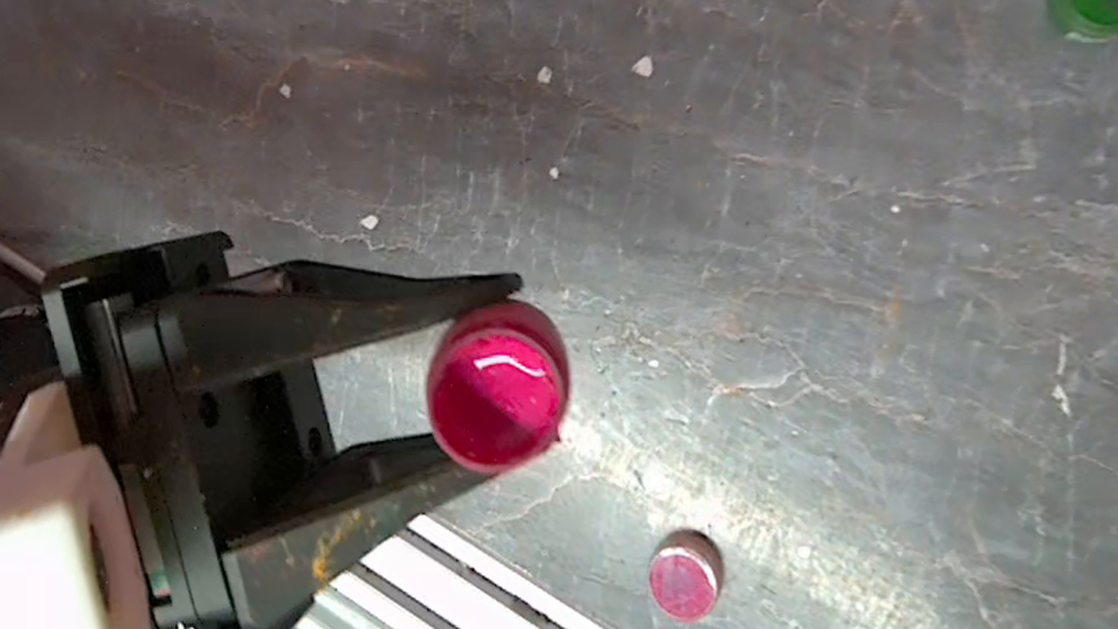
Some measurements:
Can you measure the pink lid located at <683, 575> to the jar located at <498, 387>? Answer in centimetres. About 25.7 cm, straight-line.
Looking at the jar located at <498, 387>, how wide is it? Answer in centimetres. That'd be about 3.2 cm.
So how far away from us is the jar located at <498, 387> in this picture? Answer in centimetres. Looks like 20.4 cm.
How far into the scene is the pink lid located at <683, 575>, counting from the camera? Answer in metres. Roughly 0.421 m.
